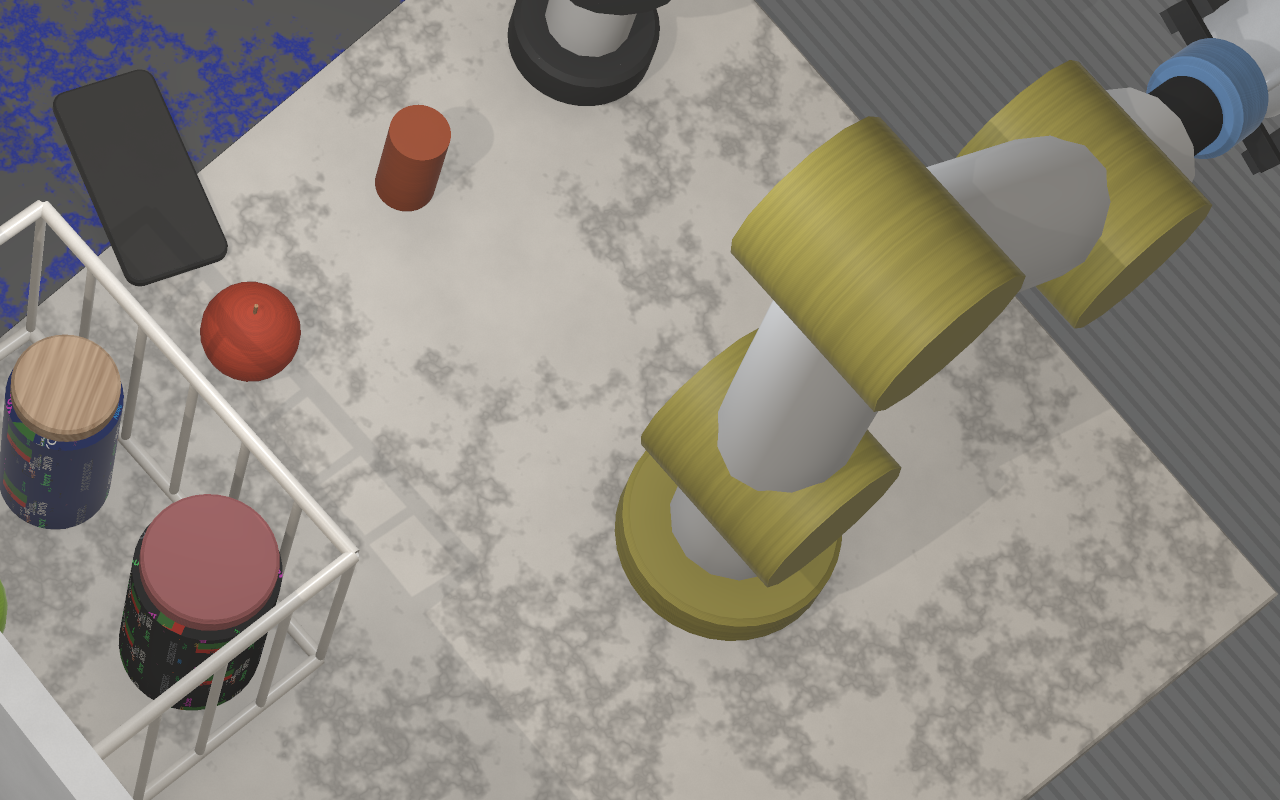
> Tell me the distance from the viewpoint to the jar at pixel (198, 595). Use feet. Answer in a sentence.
The estimated depth of the jar at pixel (198, 595) from the camera is 7.0 ft.
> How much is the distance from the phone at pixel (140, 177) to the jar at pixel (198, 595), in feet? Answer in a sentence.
Taking depth into account, the phone at pixel (140, 177) and the jar at pixel (198, 595) are 1.2 ft apart.
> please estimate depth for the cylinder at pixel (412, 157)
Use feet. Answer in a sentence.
The cylinder at pixel (412, 157) has a depth from the camera of 7.7 ft.
